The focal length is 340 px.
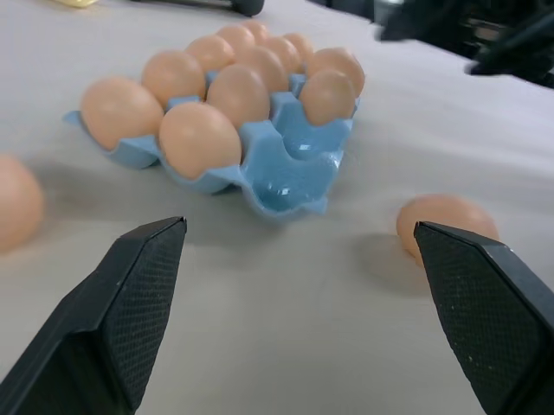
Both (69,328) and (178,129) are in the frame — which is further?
(178,129)

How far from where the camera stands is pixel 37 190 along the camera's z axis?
14.3cm

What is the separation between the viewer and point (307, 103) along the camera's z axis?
236mm

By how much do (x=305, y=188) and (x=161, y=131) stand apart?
3.15 inches

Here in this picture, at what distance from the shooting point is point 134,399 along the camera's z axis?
66mm

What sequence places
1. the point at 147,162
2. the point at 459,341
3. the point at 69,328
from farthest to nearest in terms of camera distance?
the point at 147,162
the point at 459,341
the point at 69,328

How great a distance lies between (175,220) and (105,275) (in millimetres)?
34

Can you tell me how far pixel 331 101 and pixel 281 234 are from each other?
10.4cm

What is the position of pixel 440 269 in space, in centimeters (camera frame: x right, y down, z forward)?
(4.3, 1.6, 9.0)

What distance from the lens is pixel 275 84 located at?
0.239 metres

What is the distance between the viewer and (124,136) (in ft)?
0.565

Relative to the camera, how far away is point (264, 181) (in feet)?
0.609

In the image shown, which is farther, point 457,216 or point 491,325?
point 457,216

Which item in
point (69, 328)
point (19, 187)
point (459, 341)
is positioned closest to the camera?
point (69, 328)

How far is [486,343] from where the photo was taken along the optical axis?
0.230ft

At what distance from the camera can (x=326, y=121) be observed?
234 mm

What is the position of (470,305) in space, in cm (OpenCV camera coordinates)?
(4.3, 2.2, 7.6)

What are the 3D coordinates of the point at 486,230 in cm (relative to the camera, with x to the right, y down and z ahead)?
(10.6, 1.1, 17.1)

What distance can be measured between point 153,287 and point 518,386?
7.4 cm

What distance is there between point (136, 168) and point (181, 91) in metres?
0.055

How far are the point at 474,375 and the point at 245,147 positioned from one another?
14.2 cm

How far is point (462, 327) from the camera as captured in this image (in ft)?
0.258

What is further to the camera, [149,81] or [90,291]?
[149,81]
